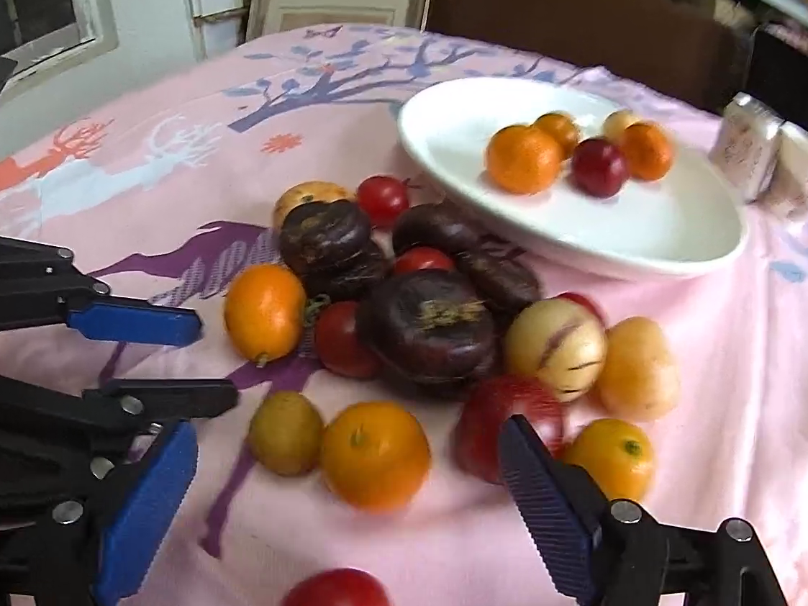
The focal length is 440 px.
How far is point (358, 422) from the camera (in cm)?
13.0
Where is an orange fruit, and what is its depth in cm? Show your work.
Location: (376, 450)
Opposite edges: (329, 425), (421, 486)
Size in pixels = √((421 − 329)² + (486 − 425)²) = 110 px
Actual size ≈ 3.4 cm
Distance = focal length × actual size ÷ size in pixels = 440 × 3.4 ÷ 110 = 13.6 cm
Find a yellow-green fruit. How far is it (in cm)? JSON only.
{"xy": [284, 437], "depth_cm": 13.9}
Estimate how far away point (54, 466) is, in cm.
9.4
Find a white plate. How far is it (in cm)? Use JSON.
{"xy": [680, 227], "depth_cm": 24.1}
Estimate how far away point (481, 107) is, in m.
0.334
